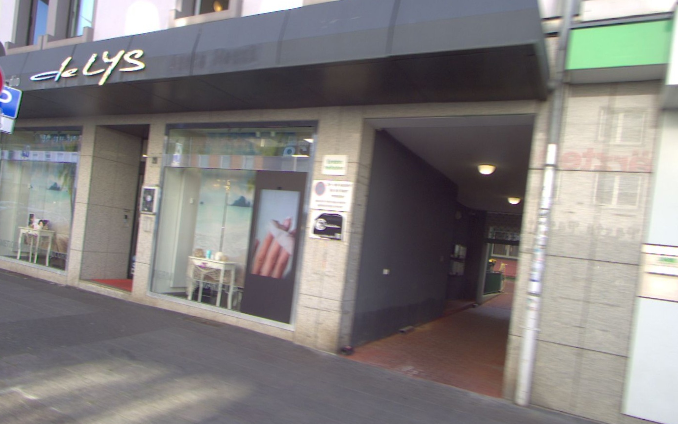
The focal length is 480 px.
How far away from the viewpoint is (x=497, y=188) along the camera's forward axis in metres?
11.1

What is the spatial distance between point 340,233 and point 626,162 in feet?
10.2

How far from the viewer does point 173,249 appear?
27.1ft

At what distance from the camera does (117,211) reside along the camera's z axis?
9.31 metres

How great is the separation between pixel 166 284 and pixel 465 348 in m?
5.17

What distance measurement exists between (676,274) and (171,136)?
7099 mm

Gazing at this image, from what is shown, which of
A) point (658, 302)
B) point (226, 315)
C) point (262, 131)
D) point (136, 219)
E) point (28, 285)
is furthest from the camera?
point (136, 219)

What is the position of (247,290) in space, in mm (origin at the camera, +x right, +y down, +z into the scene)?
(-1334, 1094, 6869)

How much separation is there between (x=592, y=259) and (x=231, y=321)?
463 cm

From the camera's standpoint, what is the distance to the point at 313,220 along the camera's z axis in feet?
21.4

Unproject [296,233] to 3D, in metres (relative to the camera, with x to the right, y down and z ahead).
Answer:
(-0.60, 0.28, 6.66)

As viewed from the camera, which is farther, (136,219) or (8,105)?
(136,219)

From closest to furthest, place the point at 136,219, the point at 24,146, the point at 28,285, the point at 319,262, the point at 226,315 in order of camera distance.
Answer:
the point at 319,262 < the point at 226,315 < the point at 28,285 < the point at 136,219 < the point at 24,146

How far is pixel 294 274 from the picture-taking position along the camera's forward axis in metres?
6.51

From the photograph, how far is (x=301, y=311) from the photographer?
6.44 metres

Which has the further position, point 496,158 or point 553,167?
point 496,158

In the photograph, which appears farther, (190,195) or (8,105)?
(190,195)

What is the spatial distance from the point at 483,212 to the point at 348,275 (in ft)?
35.3

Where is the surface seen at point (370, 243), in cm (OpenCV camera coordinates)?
(44, 44, 694)

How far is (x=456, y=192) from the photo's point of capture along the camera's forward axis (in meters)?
11.5

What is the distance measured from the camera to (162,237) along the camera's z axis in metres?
8.03

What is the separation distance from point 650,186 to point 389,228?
3494mm

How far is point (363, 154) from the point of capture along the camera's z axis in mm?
6467
